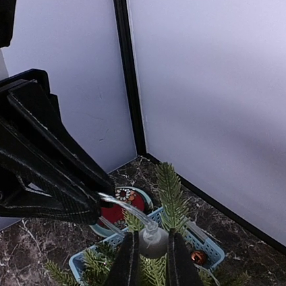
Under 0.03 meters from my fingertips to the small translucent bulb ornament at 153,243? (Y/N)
Y
